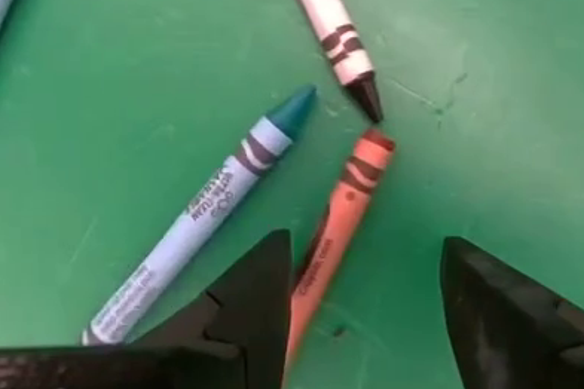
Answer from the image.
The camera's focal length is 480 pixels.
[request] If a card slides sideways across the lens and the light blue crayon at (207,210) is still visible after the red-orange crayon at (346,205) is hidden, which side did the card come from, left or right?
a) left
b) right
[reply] b
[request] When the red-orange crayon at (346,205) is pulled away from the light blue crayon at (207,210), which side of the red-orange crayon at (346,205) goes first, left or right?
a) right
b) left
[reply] a
